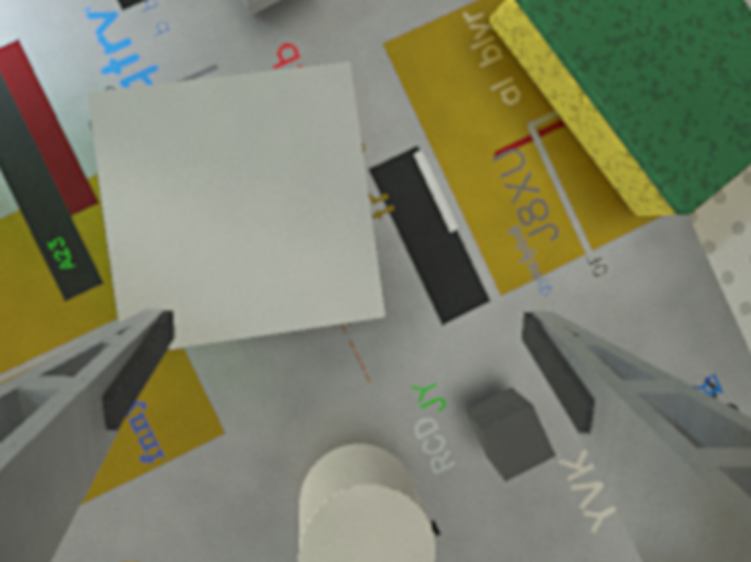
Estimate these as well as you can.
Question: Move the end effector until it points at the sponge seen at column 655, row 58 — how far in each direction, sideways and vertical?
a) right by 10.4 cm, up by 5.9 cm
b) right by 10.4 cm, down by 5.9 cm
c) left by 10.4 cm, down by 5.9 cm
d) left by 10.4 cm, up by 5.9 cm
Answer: a

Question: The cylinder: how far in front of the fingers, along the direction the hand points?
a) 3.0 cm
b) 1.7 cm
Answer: a

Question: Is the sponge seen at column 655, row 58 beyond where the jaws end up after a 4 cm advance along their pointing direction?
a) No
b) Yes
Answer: b

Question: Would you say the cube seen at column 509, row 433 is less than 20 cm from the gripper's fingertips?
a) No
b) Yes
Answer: b

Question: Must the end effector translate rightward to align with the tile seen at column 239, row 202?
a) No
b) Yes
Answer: a

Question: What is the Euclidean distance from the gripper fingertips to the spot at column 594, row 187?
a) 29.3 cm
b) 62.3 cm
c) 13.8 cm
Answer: c

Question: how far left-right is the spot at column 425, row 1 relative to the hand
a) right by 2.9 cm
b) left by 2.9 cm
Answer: a

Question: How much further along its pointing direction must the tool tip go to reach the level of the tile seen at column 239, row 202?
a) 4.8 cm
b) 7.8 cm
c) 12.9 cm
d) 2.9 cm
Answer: b

